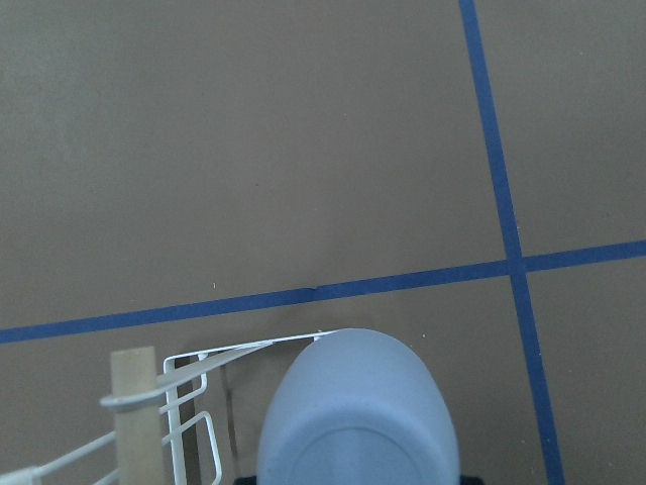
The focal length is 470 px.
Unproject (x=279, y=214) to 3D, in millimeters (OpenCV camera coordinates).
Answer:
(-31, -21, 331)

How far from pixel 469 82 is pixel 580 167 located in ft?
0.305

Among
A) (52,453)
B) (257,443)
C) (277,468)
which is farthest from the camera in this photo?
(52,453)

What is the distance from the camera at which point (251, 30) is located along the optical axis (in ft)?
1.146

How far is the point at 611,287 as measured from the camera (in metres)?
0.297

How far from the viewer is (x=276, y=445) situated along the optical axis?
0.451 feet

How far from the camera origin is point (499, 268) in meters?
0.307

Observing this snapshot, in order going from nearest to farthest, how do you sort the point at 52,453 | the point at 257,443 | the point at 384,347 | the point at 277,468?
the point at 277,468, the point at 384,347, the point at 257,443, the point at 52,453

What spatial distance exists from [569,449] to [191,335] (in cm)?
25.7

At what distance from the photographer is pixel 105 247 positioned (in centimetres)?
34.6

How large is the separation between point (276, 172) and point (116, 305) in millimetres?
151

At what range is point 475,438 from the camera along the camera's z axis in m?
0.298

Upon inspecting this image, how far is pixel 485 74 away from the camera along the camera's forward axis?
1.058ft

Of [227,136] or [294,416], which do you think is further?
[227,136]

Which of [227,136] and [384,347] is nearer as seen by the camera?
[384,347]

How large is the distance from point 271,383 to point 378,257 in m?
0.112

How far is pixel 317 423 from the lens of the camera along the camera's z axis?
0.134 meters

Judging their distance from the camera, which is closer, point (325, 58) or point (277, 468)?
point (277, 468)

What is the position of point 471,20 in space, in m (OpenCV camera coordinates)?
(0.104, -0.157, 0.328)

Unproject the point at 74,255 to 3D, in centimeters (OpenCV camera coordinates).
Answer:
(-18.5, 0.8, 34.9)

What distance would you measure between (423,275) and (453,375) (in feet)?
0.220

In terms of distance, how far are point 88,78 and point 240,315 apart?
0.726 ft

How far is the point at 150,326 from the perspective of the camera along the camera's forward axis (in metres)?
0.334
